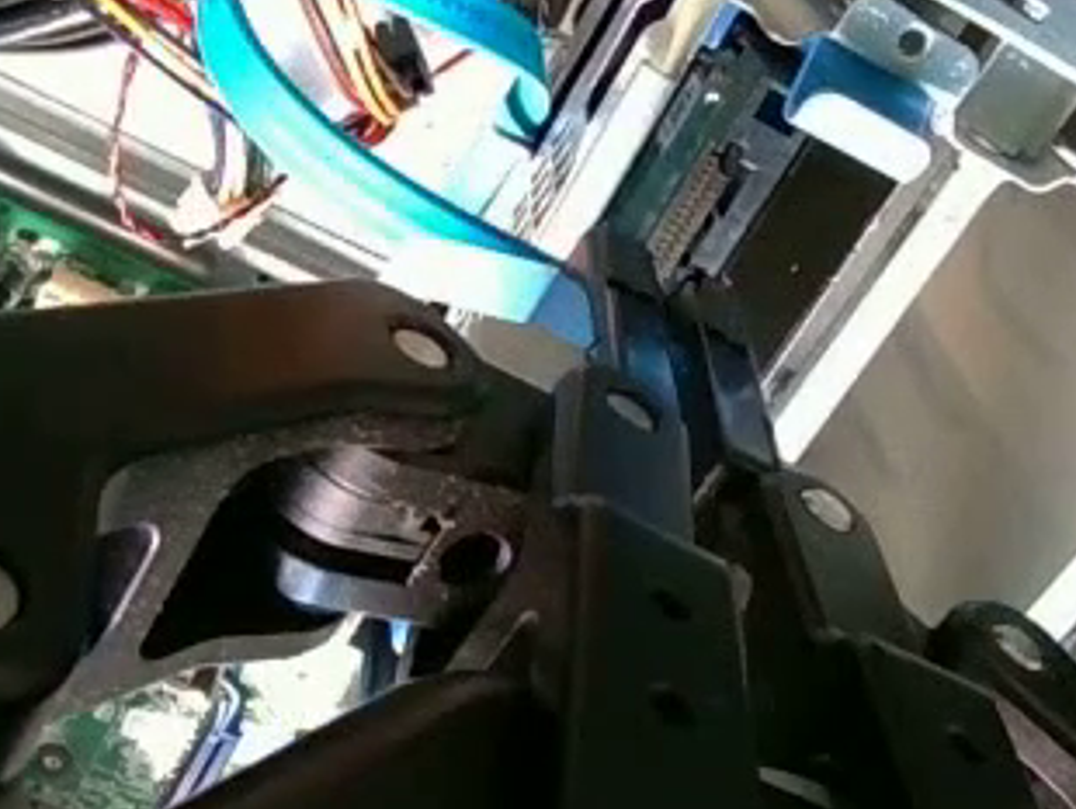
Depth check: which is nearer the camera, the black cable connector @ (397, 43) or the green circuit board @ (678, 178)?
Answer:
the green circuit board
